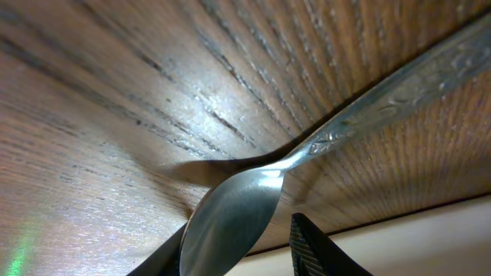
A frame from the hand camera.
Across and up/down, how far is the metal spoon from where the TCP is pointing, in cm? Use a full sentence.
Answer: In its own frame, the gripper should go toward the metal spoon by 0.4 centimeters to the left and 1.4 centimeters up.
From the jaws, how far left or right is the metal utensil handle, in cm? Use a full sentence.
Answer: To line the gripper up with the metal utensil handle, it needs to move 3.9 centimeters to the right.
Per the end effector's camera, does it need to go up or down to point at the metal utensil handle? Use a full sentence.
Answer: For the jaws to point directly at the metal utensil handle, the camera frame direction is up.
